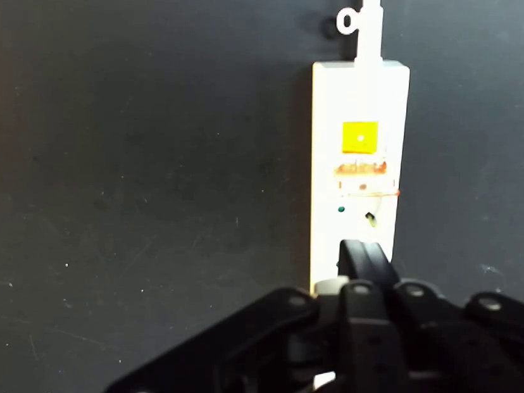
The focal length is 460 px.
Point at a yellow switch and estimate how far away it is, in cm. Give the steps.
Position in the image: (359, 130)
Opposite edges: (342, 137), (376, 137)
Apparent size = 376 - 342 = 34 px
True size ≈ 2.0 cm
Distance = focal length × true size / apparent size = 460 × 2.0 / 34 = 27.1 cm
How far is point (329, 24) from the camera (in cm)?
27.8
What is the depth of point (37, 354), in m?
0.370
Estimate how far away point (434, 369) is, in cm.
10.2
